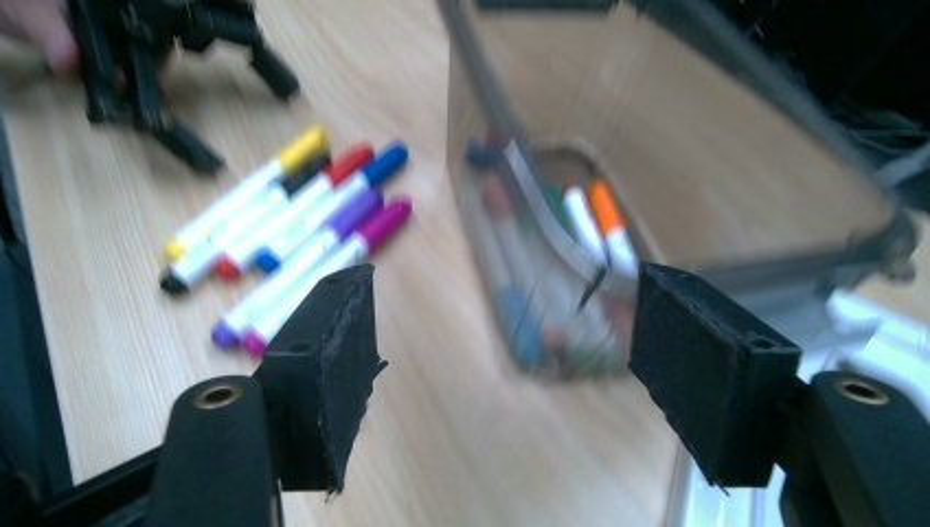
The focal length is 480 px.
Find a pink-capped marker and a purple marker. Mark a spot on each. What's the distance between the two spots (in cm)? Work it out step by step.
Pink-capped marker: pixel (376, 231), depth ≈ 29.5 cm
Purple marker: pixel (367, 203), depth ≈ 30.6 cm
Offset in the image plane ≈ 2.1 cm
Depth offset = 30.6 - 29.5 = 1.1 cm
Straight-line distance = √(offset in the image plane² + depth offset²) = √(2.1² + 1.1²) = 2.4 cm
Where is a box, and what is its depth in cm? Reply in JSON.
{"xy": [593, 99], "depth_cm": 36.2}
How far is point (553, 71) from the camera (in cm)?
34.2
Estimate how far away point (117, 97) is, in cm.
27.4
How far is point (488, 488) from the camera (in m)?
0.231
